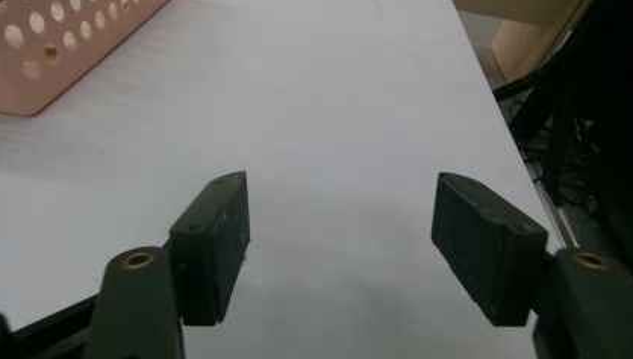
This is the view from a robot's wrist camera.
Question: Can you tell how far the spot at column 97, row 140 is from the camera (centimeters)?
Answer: 16.5 cm

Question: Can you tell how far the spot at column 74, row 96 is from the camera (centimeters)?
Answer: 18.5 cm

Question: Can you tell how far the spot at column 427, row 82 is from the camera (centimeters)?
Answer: 23.8 cm

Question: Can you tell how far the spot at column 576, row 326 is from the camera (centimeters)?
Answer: 5.3 cm

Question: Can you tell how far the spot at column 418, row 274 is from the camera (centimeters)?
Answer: 13.5 cm

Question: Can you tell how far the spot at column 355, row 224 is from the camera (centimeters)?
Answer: 14.7 cm

